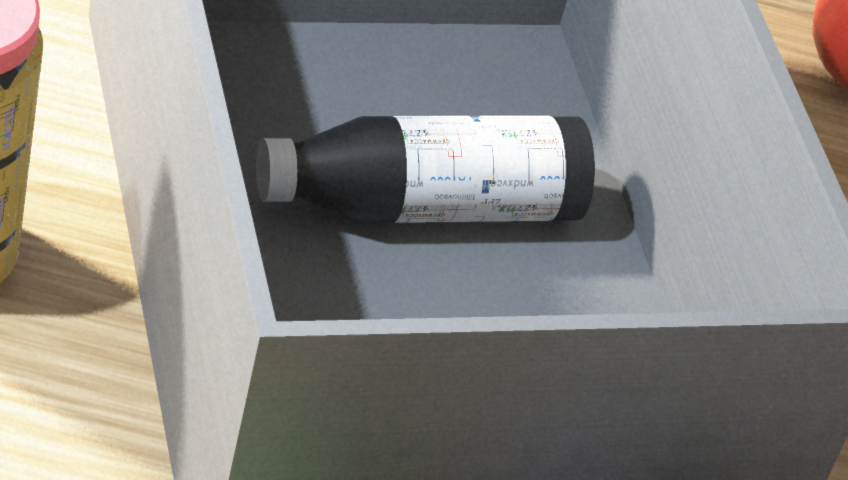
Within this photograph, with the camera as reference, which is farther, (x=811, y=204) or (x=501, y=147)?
(x=501, y=147)

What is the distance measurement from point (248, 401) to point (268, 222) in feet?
0.884

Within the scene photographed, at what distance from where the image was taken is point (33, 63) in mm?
1095

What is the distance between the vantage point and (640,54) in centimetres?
127.6

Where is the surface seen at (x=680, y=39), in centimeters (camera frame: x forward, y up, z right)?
(122.5, 9.5, 12.1)

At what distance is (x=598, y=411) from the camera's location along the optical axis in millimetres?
1028

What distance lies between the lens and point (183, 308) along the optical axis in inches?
43.03

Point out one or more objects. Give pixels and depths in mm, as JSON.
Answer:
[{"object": "bottle", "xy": [437, 169], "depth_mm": 1224}]

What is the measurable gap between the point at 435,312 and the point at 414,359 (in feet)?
0.776

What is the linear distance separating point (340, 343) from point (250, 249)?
5.3 cm

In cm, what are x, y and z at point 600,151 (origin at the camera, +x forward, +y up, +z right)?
(132.3, 4.5, 9.0)

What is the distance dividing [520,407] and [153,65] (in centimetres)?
25.3

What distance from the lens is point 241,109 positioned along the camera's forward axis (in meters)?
1.292

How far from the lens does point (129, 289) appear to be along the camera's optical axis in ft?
3.918

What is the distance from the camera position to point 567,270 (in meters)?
1.255

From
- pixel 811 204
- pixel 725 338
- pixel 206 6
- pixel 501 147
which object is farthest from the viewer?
pixel 206 6

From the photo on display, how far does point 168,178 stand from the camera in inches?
44.15

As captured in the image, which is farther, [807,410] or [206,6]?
[206,6]
